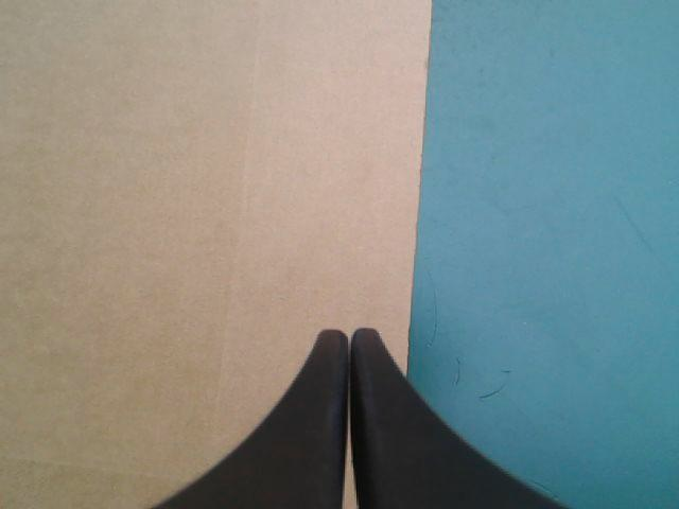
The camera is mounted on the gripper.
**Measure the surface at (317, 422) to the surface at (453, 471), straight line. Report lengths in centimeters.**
2.2 cm

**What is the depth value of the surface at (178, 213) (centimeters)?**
30.4 cm

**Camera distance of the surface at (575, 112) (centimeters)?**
29.5 cm

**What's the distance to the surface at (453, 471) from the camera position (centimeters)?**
6.7 cm

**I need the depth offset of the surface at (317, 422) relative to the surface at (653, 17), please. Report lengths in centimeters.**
-21.8 cm

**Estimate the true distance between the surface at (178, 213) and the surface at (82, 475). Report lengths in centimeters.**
15.1 cm

